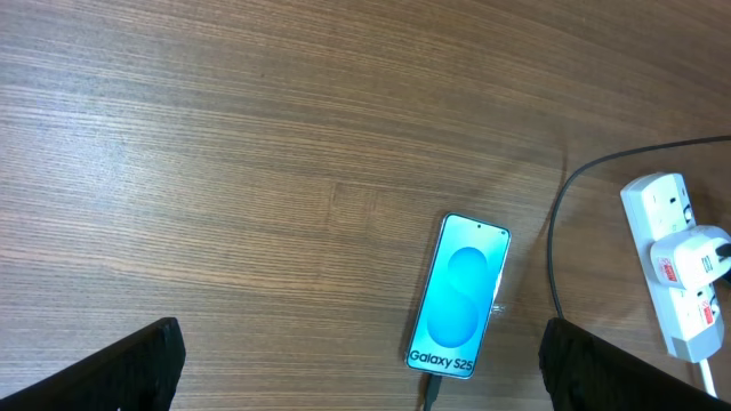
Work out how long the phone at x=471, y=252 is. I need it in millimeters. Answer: It's 144 mm long.
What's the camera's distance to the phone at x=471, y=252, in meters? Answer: It's roughly 0.341 m from the lens.
